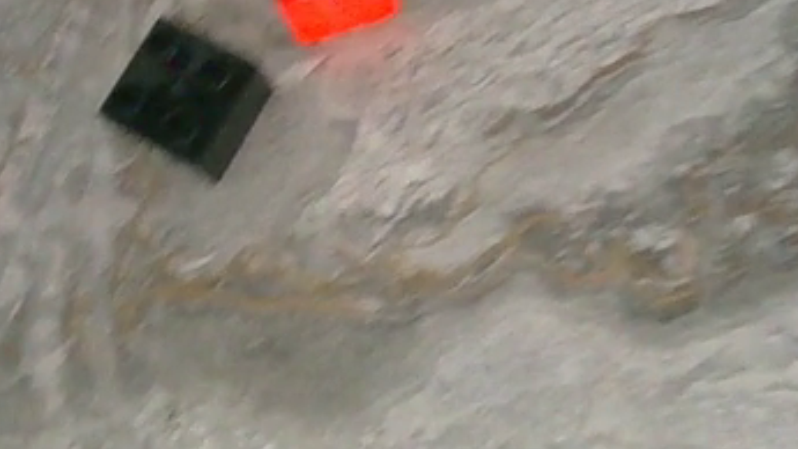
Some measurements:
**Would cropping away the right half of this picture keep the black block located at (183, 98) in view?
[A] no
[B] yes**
B

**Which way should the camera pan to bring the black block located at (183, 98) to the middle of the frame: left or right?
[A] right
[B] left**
B

